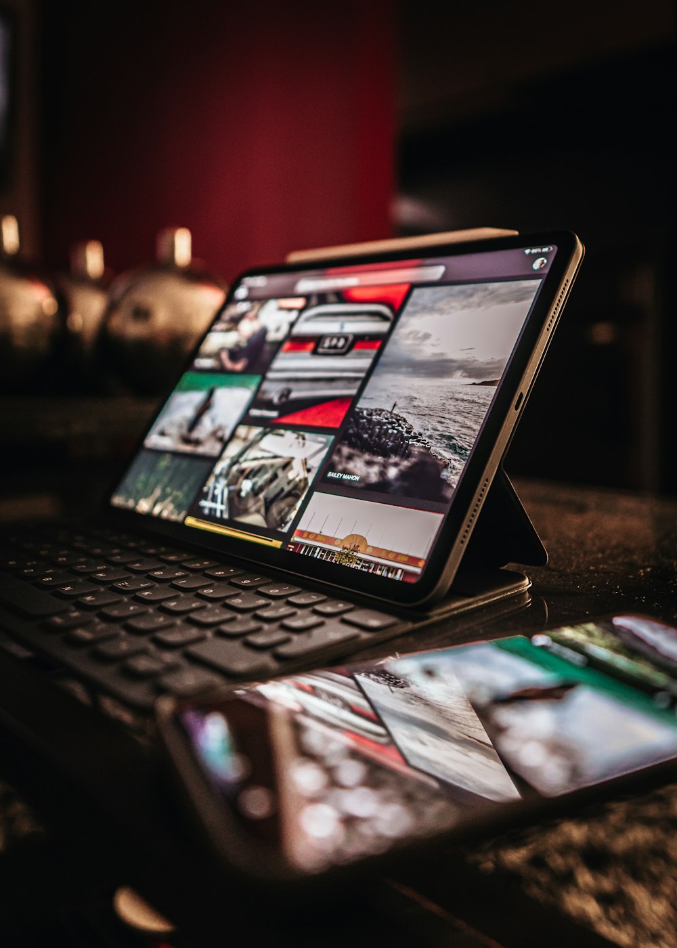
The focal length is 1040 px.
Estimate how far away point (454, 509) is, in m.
0.462
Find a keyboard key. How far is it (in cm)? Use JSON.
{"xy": [231, 658], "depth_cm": 39.0}
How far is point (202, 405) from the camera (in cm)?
62.4
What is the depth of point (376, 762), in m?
0.333
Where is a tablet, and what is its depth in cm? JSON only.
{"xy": [355, 414], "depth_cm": 53.2}
